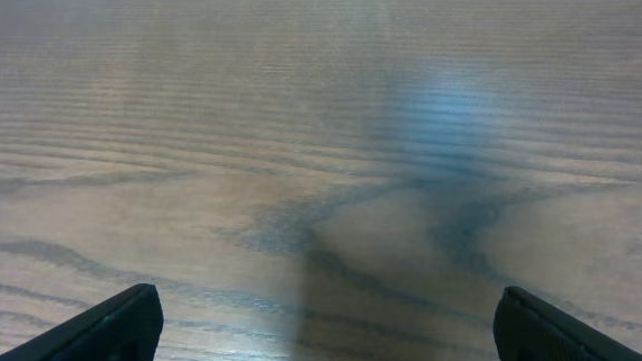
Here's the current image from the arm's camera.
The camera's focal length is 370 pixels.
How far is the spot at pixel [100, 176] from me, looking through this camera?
about 238 mm
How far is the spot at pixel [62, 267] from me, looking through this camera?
about 218 mm
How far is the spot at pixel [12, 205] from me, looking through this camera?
about 238 mm
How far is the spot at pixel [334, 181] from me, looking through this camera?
about 217 mm
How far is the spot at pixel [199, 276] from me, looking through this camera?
about 206 mm
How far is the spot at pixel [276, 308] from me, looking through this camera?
about 195 mm
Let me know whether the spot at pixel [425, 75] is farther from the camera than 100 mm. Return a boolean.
true
